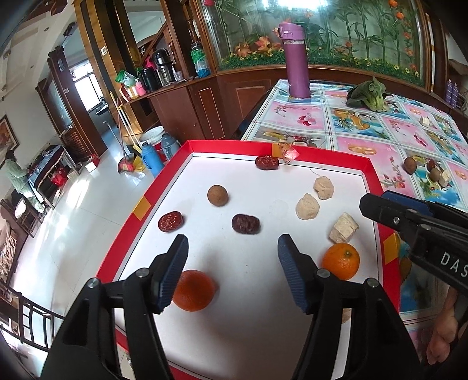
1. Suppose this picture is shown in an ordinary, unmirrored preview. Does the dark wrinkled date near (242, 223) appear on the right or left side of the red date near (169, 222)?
Right
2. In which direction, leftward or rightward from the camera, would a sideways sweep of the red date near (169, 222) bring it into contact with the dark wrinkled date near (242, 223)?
Rightward
